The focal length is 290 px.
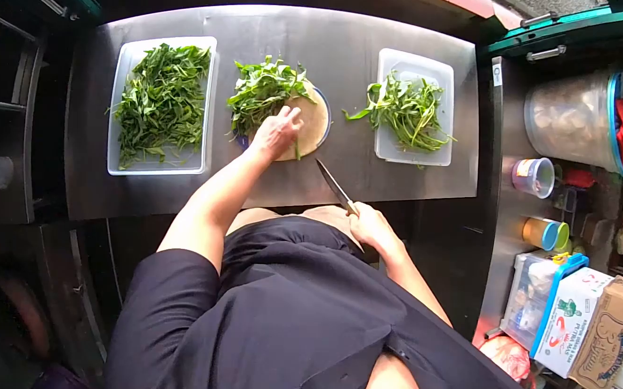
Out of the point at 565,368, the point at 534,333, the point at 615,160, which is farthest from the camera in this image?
the point at 534,333

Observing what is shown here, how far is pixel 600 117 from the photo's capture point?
0.53m

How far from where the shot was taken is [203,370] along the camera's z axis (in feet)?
0.56

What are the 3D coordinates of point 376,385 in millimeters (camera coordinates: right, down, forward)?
(47, 150, 187)

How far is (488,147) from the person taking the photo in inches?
36.18

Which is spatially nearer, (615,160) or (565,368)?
(615,160)

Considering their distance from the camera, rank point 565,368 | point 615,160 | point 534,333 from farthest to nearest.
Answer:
point 534,333, point 565,368, point 615,160

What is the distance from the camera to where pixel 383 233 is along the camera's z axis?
1.815 ft

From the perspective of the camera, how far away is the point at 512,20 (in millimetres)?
863

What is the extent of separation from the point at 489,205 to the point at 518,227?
0.19m

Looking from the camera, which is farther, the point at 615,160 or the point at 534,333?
the point at 534,333

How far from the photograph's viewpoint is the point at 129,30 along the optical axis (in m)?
0.59

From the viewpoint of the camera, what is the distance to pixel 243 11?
674 mm

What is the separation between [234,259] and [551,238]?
1.18 metres

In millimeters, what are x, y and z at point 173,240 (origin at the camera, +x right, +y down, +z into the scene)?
(-176, 55, 335)

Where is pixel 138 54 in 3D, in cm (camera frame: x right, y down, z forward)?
(-48.6, -38.6, 62.4)

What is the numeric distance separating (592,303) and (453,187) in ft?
2.50

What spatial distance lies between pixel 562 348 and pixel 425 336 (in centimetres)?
96.0

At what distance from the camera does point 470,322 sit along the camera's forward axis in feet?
3.34

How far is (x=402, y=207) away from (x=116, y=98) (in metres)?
1.52

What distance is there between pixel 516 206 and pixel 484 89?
48.5 centimetres

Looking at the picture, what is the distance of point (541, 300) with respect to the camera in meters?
0.82
